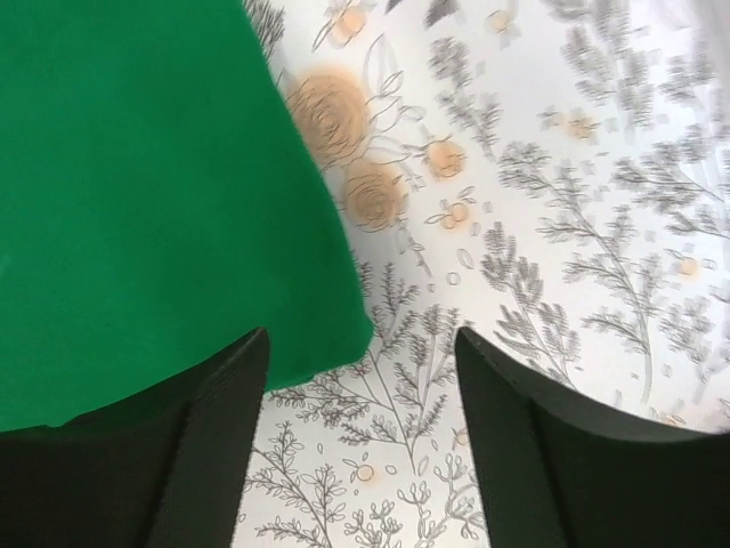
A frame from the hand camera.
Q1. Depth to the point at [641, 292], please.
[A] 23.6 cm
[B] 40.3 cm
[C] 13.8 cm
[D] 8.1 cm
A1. [A]

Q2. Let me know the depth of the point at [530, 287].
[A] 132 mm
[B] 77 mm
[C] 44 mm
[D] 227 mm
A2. [D]

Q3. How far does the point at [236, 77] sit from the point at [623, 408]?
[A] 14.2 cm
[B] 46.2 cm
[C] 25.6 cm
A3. [C]

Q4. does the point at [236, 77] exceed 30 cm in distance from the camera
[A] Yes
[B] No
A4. [B]

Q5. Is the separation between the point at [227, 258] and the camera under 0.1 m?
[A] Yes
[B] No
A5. [B]

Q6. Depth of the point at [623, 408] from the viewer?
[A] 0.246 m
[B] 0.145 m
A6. [A]

